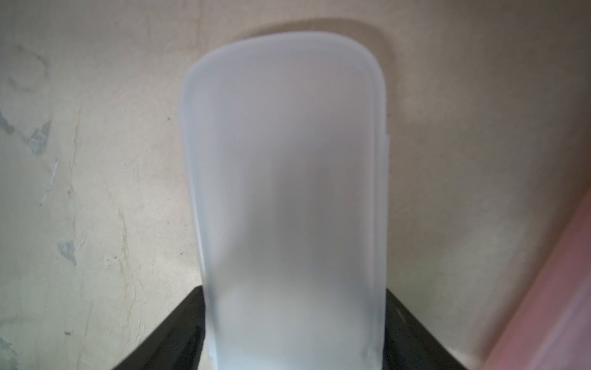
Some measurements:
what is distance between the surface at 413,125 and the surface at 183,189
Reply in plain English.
The distance separating the surface at 413,125 and the surface at 183,189 is roughly 0.113 metres.
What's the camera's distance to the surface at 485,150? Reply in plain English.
The camera is separated from the surface at 485,150 by 0.077 metres.
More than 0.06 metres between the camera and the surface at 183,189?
Yep.
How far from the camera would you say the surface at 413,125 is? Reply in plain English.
The z-distance from the camera to the surface at 413,125 is 0.081 metres.
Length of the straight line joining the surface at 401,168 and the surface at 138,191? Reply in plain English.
The estimated distance from the surface at 138,191 to the surface at 401,168 is 0.138 metres.
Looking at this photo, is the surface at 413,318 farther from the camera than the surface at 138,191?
Nope.
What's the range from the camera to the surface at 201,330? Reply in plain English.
The surface at 201,330 sits 0.087 metres from the camera.
